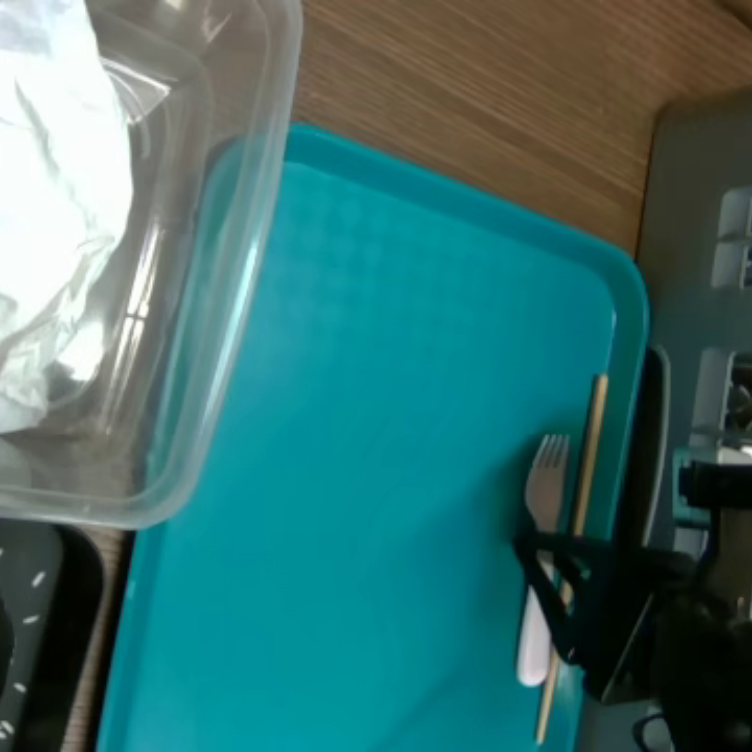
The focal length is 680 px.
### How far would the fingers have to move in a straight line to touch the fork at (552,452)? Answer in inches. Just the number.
14.1

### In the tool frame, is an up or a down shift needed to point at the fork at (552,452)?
down

